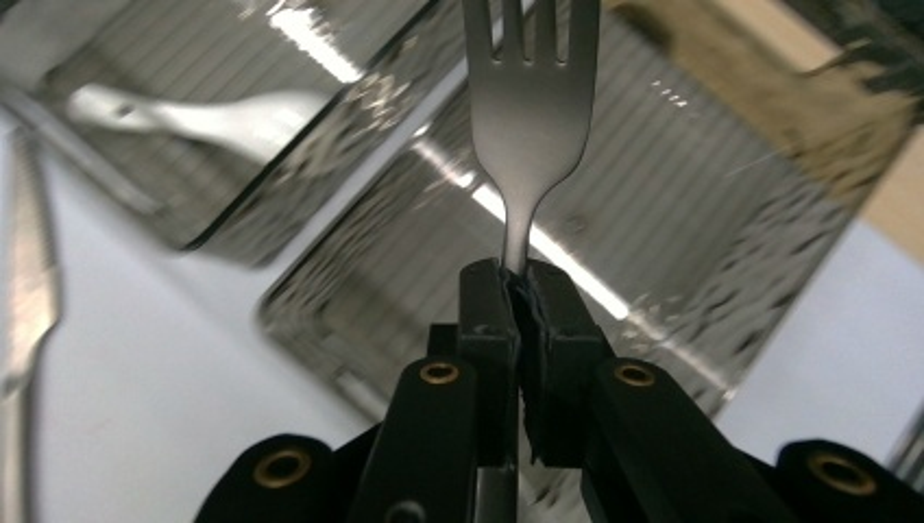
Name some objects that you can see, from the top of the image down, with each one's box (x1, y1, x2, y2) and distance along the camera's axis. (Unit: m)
clear plastic tray: [0, 0, 460, 264]; 0.236 m
clear plastic tray: [259, 0, 915, 521]; 0.261 m
white plastic spoon: [68, 83, 327, 163]; 0.238 m

